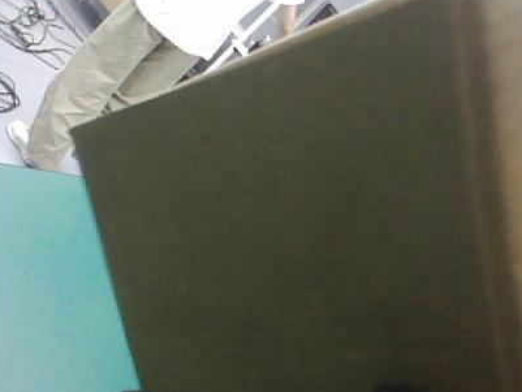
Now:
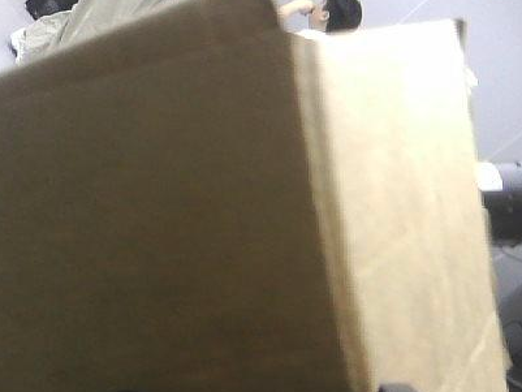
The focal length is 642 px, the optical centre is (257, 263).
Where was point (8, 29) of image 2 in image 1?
hidden
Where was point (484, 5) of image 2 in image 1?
out of view
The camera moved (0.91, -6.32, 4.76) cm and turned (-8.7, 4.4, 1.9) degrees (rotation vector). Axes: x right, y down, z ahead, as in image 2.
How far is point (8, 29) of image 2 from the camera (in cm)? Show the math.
In image 1: hidden, so can't triangulate
Estimated depth ≈ 286.8 cm
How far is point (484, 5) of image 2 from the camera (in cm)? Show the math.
In image 1: out of view, so can't triangulate
Estimated depth ≈ 329.4 cm
